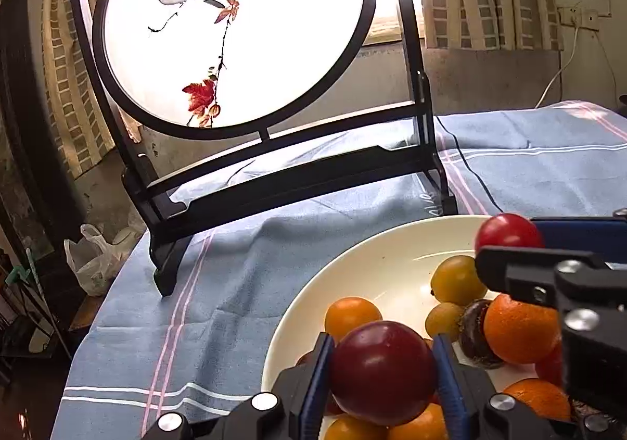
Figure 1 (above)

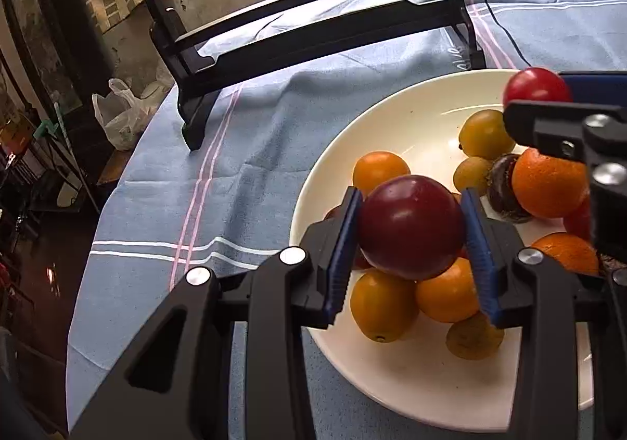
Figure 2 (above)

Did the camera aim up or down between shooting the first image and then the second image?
down
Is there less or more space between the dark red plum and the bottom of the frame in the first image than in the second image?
less
